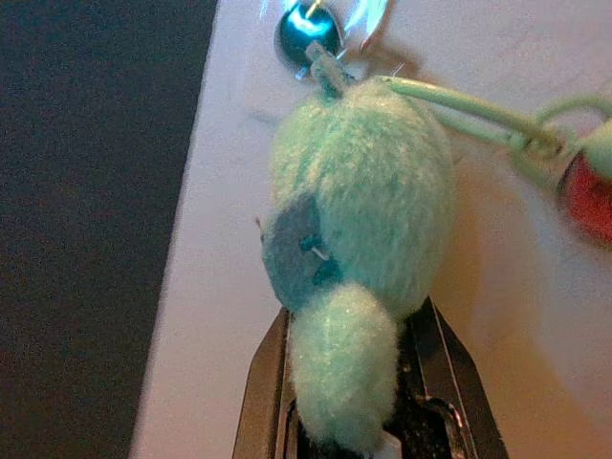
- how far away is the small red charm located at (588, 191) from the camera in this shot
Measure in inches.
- About 3 inches
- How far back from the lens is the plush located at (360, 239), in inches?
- About 3 inches
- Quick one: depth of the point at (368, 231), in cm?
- About 7 centimeters
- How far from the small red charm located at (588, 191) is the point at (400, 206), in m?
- About 0.04 meters
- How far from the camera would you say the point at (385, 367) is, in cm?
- About 6 centimeters
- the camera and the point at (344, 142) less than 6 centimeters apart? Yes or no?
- No
